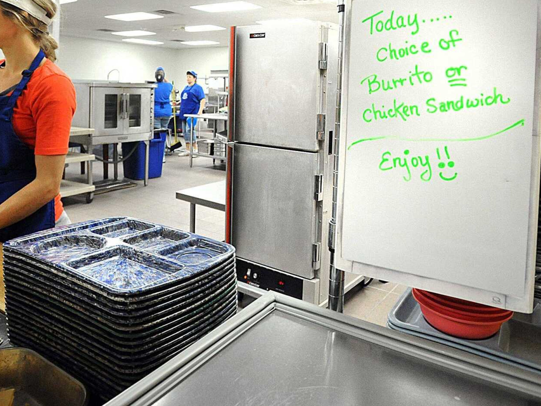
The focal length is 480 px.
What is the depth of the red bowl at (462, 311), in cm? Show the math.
Opposite edges: (411, 291), (512, 315)
Actual size ≈ 21.8 cm
Apparent size = √((512 − 411)² + (315 − 291)²) = 104 px
Depth = focal length × actual size / apparent size = 480 × 21.8 / 104 = 100.6 cm
